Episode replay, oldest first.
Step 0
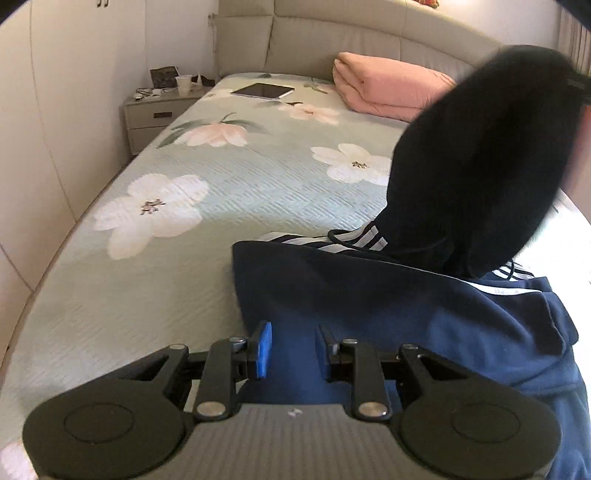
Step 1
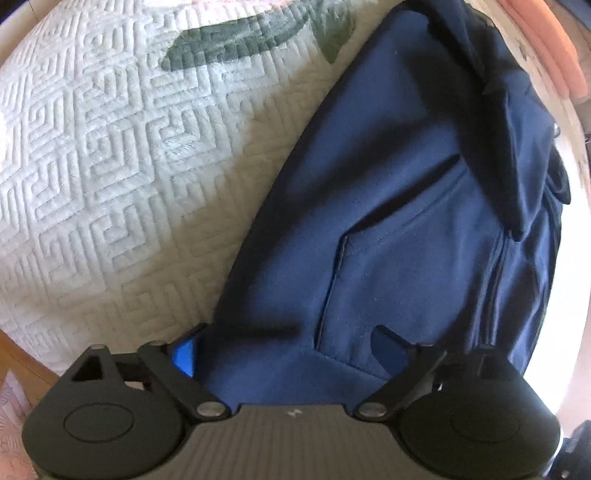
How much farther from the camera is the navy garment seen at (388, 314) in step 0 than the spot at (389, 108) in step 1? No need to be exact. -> 8 centimetres
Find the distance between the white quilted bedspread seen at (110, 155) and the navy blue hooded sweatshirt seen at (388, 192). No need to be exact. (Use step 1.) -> 17 centimetres
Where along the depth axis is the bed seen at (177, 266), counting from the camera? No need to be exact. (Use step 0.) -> 30 centimetres
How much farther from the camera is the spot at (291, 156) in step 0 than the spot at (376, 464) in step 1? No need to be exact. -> 48 centimetres
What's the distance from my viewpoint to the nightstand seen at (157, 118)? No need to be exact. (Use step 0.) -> 118 centimetres
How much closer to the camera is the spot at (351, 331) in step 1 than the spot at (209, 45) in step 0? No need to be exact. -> 98 centimetres
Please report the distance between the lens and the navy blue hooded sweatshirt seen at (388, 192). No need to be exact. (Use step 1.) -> 17 centimetres
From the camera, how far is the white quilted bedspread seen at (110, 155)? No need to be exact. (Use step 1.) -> 12 centimetres
